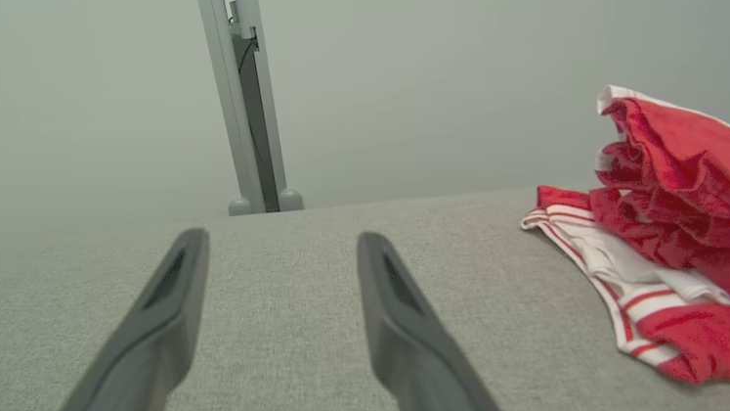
Of the point at (28, 212) and the point at (578, 391), the camera is closer to the point at (578, 391).
Of the point at (325, 212) and the point at (263, 378), the more distant from the viewpoint is the point at (325, 212).
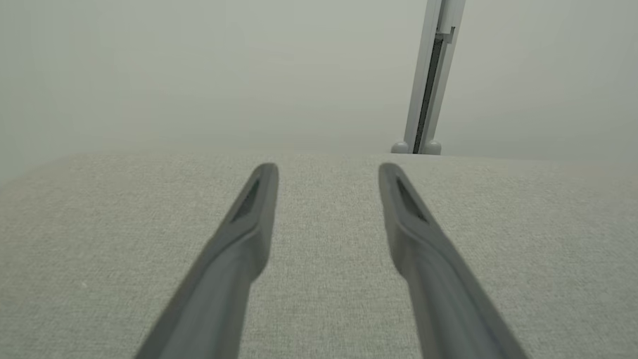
Of the point at (530, 325) and the point at (307, 32), the camera is closer to the point at (530, 325).
Of the point at (243, 92) and the point at (352, 248), the more distant from the viewpoint is the point at (243, 92).
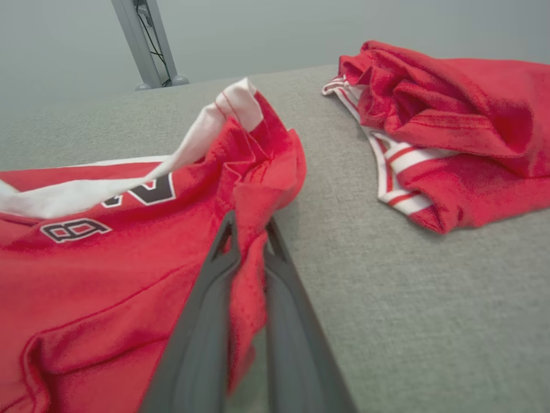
Of the point at (415, 291) and the point at (327, 144), the camera is closer to the point at (415, 291).
